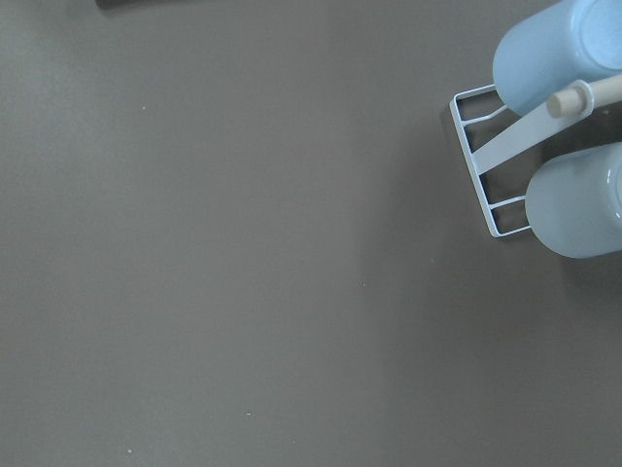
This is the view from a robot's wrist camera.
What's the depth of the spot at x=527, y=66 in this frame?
That's 295 mm.
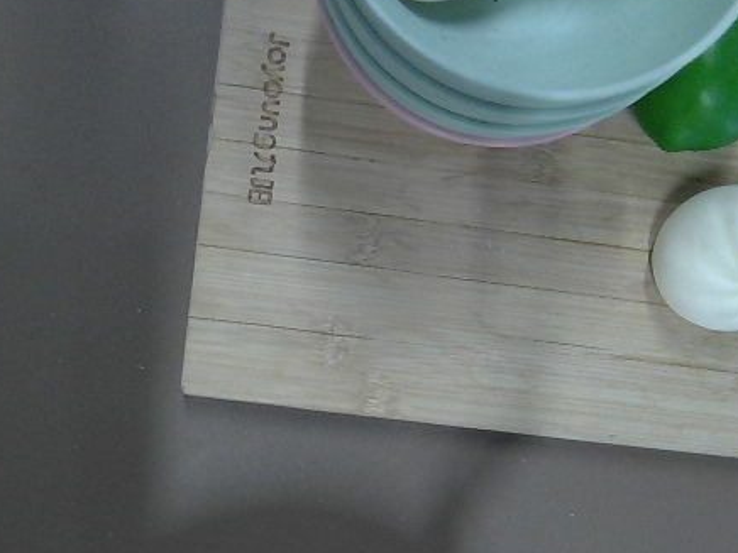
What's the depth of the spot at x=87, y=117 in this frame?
That's 337 mm.
